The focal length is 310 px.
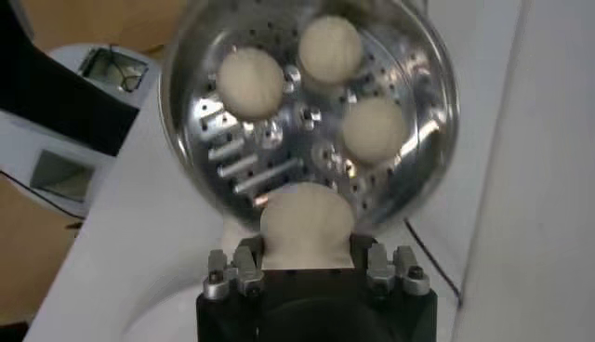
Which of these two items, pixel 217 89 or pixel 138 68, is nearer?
pixel 217 89

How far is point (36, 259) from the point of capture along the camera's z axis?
109.0 centimetres

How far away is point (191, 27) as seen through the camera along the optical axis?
0.309m

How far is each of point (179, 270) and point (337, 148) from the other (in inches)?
11.81

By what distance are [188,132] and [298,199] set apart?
0.567 ft

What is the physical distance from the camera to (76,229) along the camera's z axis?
111.6 centimetres

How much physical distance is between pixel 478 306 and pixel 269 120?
43.8 centimetres

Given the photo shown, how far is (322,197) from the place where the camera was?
23.2 cm

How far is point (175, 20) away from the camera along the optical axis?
127.4 cm

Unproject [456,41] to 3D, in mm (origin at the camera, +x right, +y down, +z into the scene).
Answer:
(308, -265, 595)

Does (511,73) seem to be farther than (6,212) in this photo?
No

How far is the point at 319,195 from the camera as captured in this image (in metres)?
0.232

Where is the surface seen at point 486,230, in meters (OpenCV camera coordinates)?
(0.321, 0.091, 0.521)

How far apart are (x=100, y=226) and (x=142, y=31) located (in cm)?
110.4

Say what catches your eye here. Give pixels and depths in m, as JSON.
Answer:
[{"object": "steamer", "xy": [428, 85], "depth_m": 0.327}]

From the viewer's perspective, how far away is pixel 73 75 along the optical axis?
798mm

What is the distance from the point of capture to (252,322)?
5.00 inches

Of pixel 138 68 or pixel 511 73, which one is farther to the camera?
pixel 138 68
